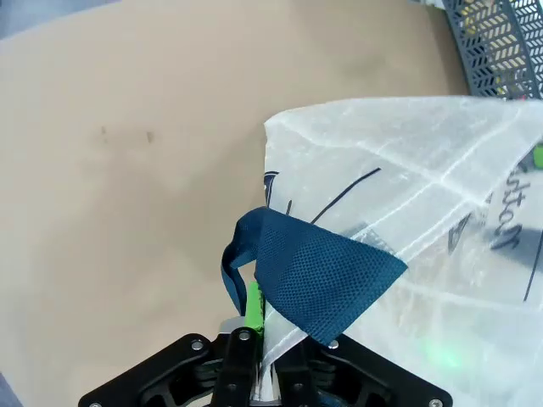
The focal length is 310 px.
**So how far away from us is the spot at pixel (144, 128) in this picture?
1) 7.9 centimetres
2) 16.2 centimetres
3) 3.8 centimetres
4) 33.3 centimetres**
4) 33.3 centimetres

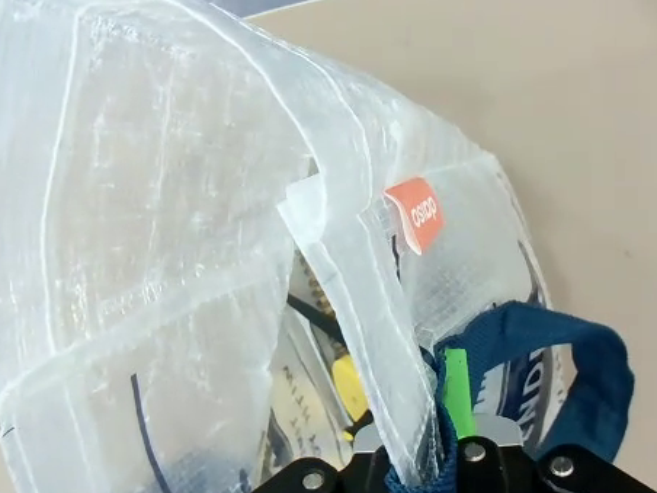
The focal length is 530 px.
**So how far away from us is the spot at pixel (493, 135) in this picture?
1) 33.9 centimetres
2) 71.2 centimetres
3) 49.1 centimetres
4) 23.4 centimetres**
1) 33.9 centimetres

